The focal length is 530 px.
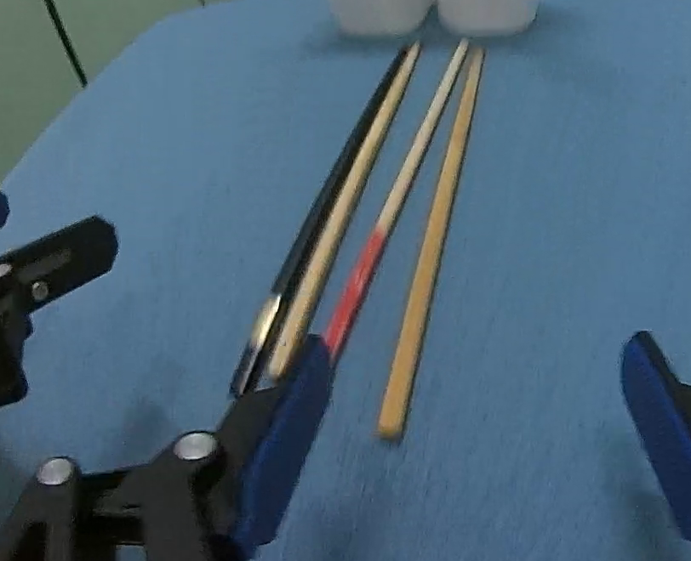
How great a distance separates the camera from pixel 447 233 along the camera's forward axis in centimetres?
19.8

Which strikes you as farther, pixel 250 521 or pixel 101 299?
pixel 101 299

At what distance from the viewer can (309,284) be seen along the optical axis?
0.196 metres

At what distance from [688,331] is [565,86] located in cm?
15.6

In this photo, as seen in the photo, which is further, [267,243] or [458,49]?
[458,49]

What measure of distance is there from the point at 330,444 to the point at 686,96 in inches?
9.11

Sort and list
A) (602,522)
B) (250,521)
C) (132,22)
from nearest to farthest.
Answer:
(250,521)
(602,522)
(132,22)

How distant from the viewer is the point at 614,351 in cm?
14.7

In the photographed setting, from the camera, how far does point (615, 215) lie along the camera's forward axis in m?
0.179

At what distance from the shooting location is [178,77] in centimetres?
37.3

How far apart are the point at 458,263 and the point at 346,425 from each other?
0.072 metres

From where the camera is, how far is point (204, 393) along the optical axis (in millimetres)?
183

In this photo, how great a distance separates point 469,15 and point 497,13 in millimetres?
18

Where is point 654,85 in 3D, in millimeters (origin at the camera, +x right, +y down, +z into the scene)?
(158, -100, 222)

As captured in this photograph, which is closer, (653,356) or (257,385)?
(653,356)

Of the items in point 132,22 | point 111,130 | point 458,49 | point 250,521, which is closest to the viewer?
point 250,521

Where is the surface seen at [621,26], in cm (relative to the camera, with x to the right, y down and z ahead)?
(17.0, -16.1, 26.8)

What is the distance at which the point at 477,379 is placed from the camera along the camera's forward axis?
6.15 inches

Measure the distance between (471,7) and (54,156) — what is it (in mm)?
324

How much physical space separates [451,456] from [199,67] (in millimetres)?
345

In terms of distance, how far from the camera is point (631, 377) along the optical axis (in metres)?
0.099

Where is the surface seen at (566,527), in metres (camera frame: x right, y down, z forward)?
(0.054, 0.069, 0.120)

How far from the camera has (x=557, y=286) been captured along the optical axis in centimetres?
16.8
